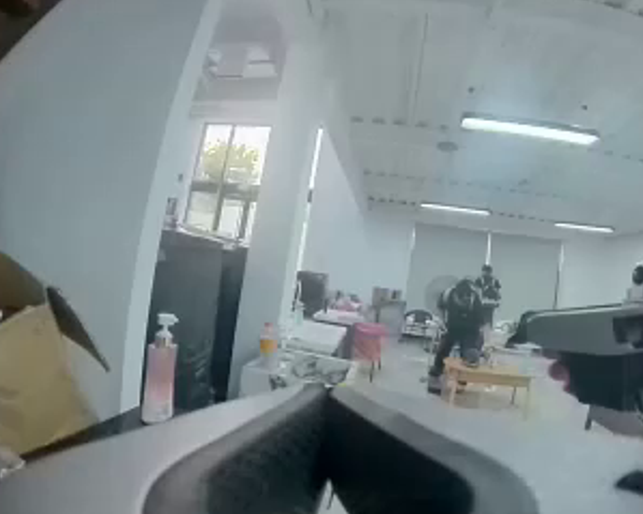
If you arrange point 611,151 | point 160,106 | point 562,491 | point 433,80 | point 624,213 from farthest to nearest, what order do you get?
point 624,213 > point 611,151 > point 433,80 > point 562,491 > point 160,106

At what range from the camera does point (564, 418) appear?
8.871ft

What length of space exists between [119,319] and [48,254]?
45.6 cm

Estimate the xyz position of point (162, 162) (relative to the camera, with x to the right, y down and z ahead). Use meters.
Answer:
(-0.534, -0.311, 0.992)

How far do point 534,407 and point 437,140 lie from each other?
3.159 meters

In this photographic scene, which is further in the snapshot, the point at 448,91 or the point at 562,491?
the point at 448,91

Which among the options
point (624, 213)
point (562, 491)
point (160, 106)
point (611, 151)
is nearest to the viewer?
point (160, 106)

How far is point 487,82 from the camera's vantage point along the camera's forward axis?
7.623 feet

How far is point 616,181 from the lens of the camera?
348.5 cm

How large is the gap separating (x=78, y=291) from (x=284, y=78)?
5.473 feet

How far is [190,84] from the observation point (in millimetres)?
1038

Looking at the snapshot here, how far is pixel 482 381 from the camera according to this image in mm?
3101

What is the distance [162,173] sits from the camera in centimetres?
100.6

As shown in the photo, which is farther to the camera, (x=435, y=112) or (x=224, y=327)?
(x=435, y=112)

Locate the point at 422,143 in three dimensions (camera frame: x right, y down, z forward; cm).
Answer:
(115.1, -129.0, 343.7)

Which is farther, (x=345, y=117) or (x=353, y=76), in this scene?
(x=345, y=117)

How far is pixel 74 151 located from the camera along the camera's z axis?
105.6 centimetres

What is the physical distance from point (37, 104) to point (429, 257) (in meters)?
4.618

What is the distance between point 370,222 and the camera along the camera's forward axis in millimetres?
4795

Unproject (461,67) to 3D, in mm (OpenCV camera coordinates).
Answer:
(1131, -1517, 2228)

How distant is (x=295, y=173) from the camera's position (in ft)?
5.943

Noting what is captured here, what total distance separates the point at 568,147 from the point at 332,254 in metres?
3.363

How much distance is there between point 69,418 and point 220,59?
10.243 ft
